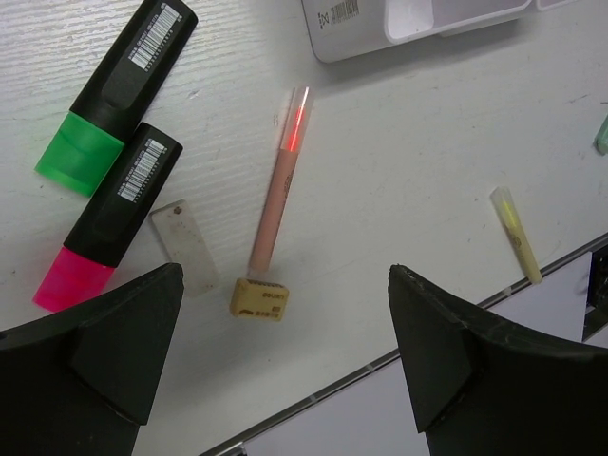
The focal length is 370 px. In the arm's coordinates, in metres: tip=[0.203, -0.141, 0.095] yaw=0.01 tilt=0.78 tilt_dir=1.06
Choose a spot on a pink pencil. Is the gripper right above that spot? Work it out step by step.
Pink pencil: pixel (280, 181)
Going straight down, the gripper lands at: (225, 230)
Gap right in the image ≈ 0.032 m
Gap up in the image ≈ 0.029 m
Image right, in the arm's axes = (cos(yaw), sin(yaw)) = (cos(0.01), sin(0.01)) = (1.000, 0.010)
Image up, in the arm's axes = (-sin(yaw), cos(yaw)) = (-0.010, 1.000)
Move = gap right * image right + gap up * image up = 0.032 * (1.000, 0.010) + 0.029 * (-0.010, 1.000) = (0.032, 0.029) m
New position = tip + move = (0.203, -0.141) + (0.032, 0.029) = (0.235, -0.112) m
Distance to move = sqrt(0.032^2 + 0.029^2) = 0.043 m
Lined up (within 0.02 m)? 0.043 >= 0.02, so no
